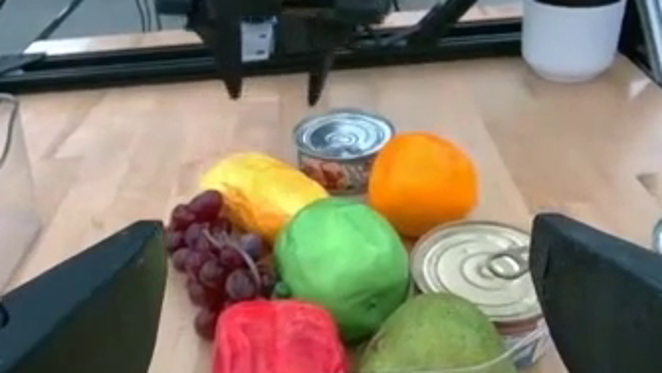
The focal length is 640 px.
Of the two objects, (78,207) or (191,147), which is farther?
(191,147)

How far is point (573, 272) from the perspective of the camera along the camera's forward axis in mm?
96

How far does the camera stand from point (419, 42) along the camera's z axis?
2.351ft

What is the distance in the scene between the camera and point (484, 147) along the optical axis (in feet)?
1.864

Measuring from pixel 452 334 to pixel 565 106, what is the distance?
389mm

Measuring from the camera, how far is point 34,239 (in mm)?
491

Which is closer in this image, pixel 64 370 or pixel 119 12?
pixel 64 370

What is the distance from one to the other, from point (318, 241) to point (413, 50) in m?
0.414

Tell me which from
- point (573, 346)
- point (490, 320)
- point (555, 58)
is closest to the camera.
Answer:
point (573, 346)

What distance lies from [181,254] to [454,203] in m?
0.183

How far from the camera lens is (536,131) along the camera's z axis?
23.07 inches

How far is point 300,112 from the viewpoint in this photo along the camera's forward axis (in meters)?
0.640

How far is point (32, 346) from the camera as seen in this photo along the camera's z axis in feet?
0.209

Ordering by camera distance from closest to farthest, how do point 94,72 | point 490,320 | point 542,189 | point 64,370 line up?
point 64,370, point 490,320, point 542,189, point 94,72

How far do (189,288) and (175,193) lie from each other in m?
0.148

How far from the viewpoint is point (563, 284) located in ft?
0.325

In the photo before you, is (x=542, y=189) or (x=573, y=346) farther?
(x=542, y=189)

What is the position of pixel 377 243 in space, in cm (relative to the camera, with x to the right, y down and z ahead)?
(2.5, 3.0, 36.2)

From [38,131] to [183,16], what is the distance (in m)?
0.257

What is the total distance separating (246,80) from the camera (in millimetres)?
713

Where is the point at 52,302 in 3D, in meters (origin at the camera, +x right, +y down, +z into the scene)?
(-0.032, 0.013, 0.073)

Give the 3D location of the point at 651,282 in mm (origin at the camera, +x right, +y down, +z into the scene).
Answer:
(38, 11, 81)

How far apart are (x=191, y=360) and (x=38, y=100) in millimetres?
451
